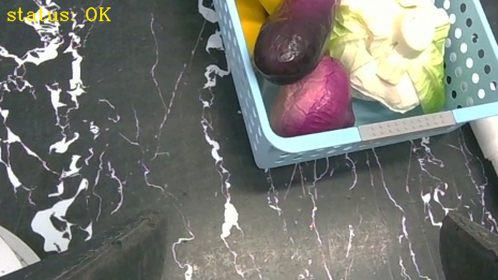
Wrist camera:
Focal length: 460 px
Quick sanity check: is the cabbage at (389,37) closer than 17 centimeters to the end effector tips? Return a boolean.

False

